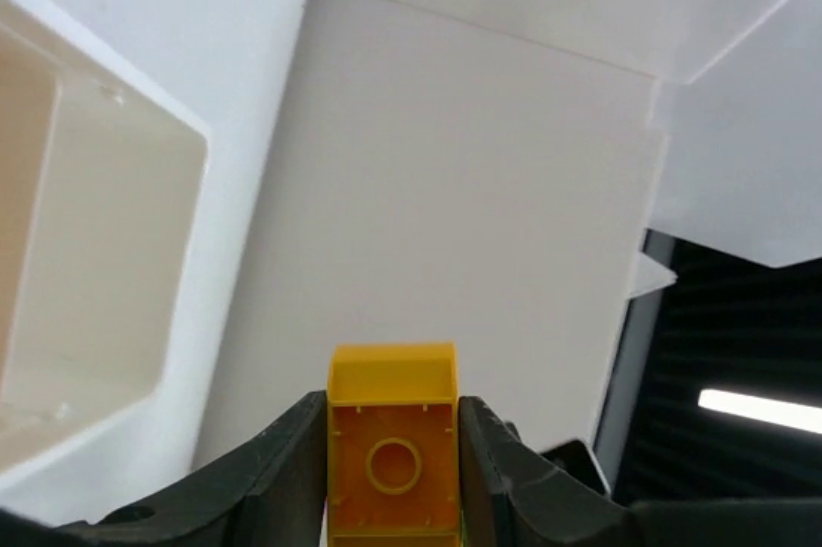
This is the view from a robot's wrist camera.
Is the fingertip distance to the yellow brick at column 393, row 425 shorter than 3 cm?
Yes
